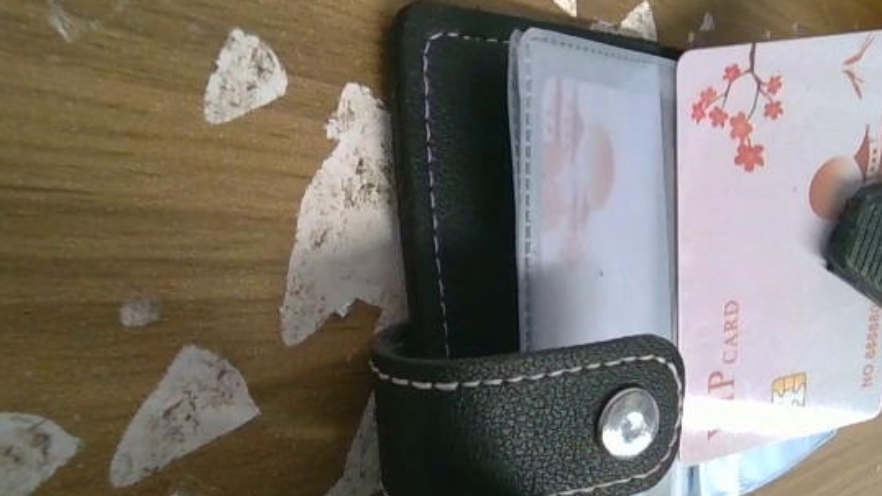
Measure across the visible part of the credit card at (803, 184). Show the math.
True size ~ 8.4 cm
Edge pixels: (803, 38), (803, 436)
Size in pixels = 436 - 38 = 398 px
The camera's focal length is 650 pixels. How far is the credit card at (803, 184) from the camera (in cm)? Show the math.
Depth = focal length * true size / size in pixels = 650 * 8.4 / 398 = 13.7 cm
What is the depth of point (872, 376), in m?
0.149
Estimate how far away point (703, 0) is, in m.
0.132
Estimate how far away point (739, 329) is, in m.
0.128
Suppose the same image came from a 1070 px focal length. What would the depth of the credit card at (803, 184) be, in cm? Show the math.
Depth = focal length * true size / size in pixels = 1070 * 8.4 / 398 = 22.6 cm
